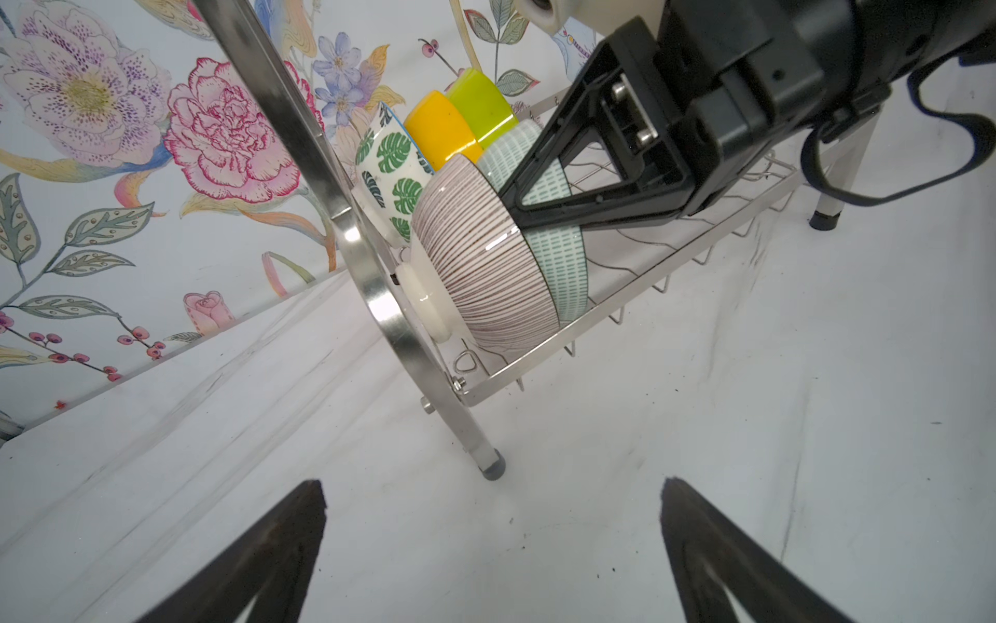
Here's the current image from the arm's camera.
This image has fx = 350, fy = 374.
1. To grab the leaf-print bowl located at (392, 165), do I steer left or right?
left
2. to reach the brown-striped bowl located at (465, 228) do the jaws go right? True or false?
False.
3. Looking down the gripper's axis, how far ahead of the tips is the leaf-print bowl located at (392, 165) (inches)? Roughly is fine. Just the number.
7
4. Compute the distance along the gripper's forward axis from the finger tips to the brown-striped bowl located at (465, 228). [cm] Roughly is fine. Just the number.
9
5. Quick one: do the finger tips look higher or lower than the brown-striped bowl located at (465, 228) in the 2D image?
Lower.
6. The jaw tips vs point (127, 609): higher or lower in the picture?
Higher.
